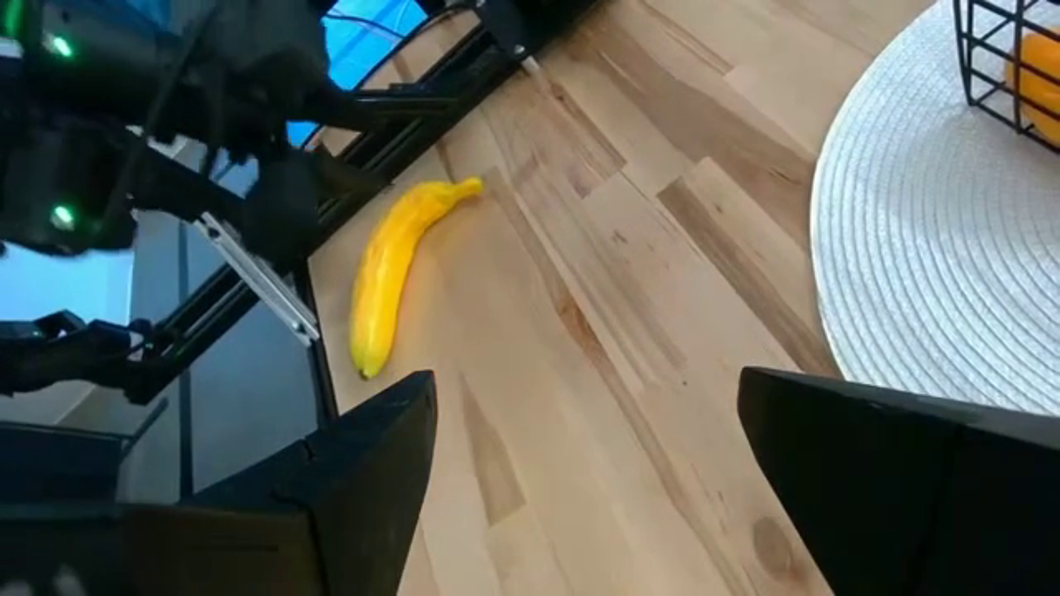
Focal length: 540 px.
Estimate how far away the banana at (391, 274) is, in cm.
45.8
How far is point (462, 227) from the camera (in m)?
0.469
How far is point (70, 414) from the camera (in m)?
2.377
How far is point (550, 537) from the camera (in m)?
0.323
